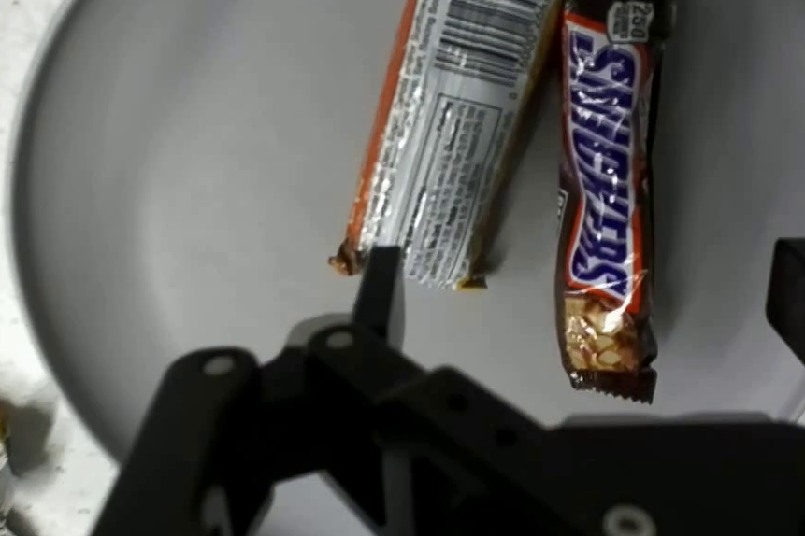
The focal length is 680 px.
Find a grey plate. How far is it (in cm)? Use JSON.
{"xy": [193, 131], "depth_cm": 20.7}
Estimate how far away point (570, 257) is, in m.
0.20
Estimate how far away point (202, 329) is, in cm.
23.1
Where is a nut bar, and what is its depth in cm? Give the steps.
Location: (616, 21)
Opposite edges: (560, 167), (650, 172)
Apparent span = √((650 - 560)² + (172 - 167)²) = 90 px
Actual span ≈ 2.5 cm
Depth = focal length · actual span / apparent span = 680 · 2.5 / 90 = 18.9 cm
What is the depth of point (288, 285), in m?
0.23
